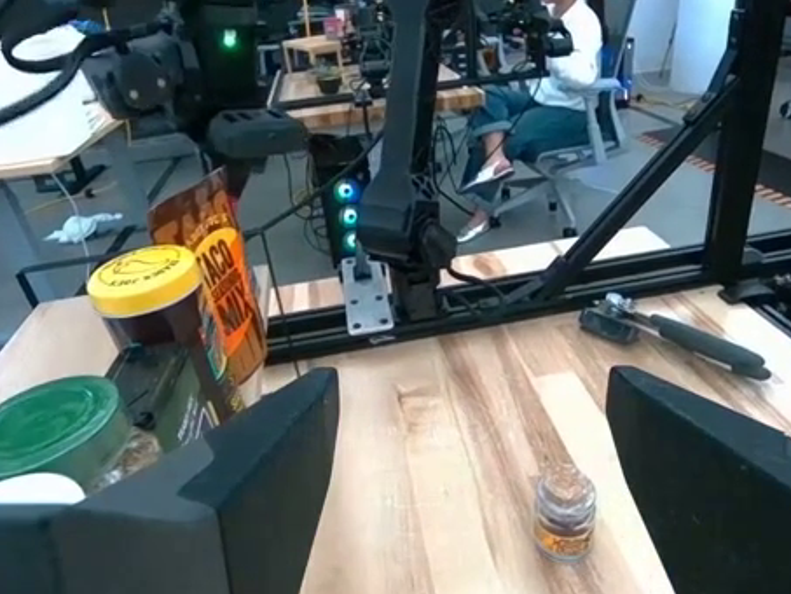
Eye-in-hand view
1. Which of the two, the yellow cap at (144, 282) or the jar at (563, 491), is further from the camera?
The jar, by depth.
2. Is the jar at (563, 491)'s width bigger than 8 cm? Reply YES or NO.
NO
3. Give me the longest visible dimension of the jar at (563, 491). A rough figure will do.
I make the jar at (563, 491) about 7 cm.
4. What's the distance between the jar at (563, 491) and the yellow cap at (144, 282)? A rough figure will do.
Looks like 28 cm.
